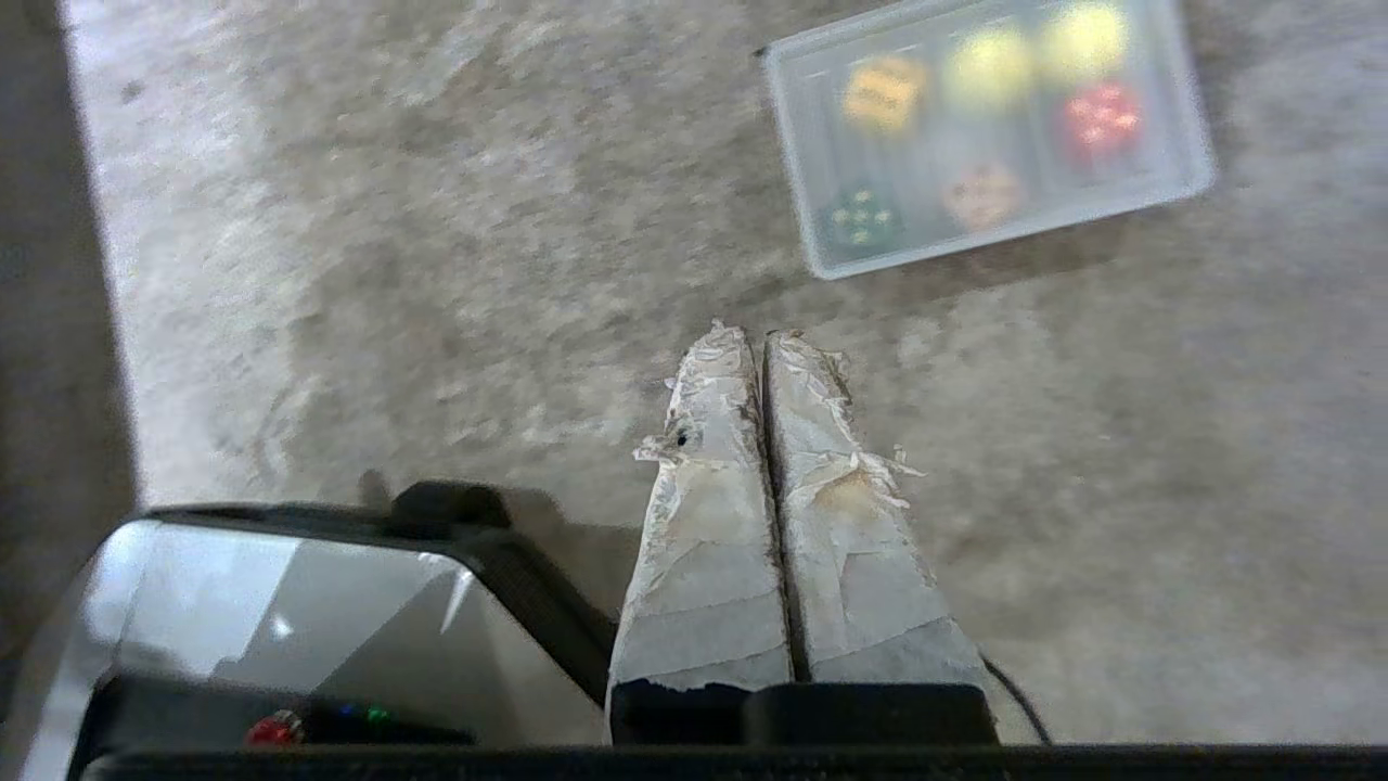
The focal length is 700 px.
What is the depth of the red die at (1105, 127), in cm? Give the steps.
True size ≈ 5.1 cm
Edge pixels: (1092, 87), (1114, 153)
Size in pixels = sqrt((1114 - 1092)^2 + (153 - 87)^2) = 70 px
Depth = focal length * true size / size in pixels = 700 * 5.1 / 70 = 51.0 cm
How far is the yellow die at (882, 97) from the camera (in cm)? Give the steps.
True size ≈ 5.7 cm
Edge pixels: (872, 128), (897, 57)
Size in pixels = sqrt((897 - 872)^2 + (128 - 57)^2) = 75 px
Depth = focal length * true size / size in pixels = 700 * 5.7 / 75 = 53.2 cm
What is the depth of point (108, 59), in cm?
76.6
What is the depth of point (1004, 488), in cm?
57.4
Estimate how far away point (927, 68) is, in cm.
53.1
